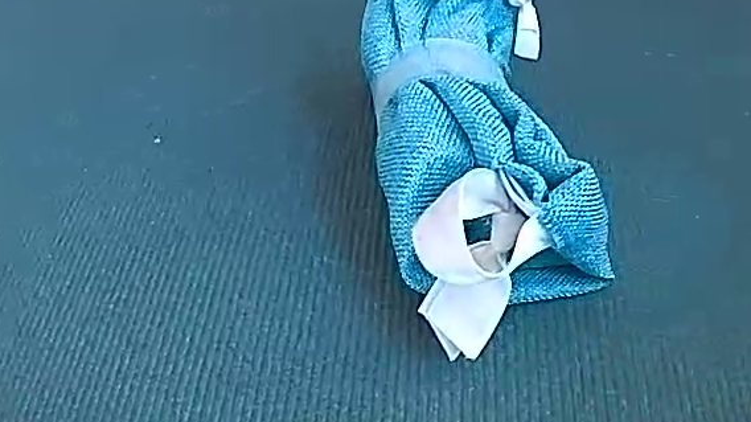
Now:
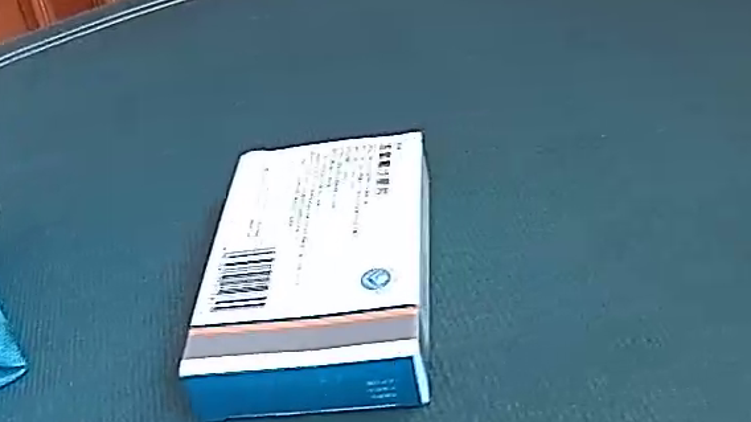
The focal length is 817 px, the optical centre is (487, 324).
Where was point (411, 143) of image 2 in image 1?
out of view
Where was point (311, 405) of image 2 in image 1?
out of view
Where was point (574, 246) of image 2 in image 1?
out of view
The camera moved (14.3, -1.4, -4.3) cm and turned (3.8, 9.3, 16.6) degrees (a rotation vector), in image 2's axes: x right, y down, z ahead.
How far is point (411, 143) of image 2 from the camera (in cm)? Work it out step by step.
In image 1: out of view, so can't triangulate
Depth by eye ≈ 26.5 cm
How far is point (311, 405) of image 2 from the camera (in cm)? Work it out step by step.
In image 1: out of view, so can't triangulate
Depth by eye ≈ 21.0 cm
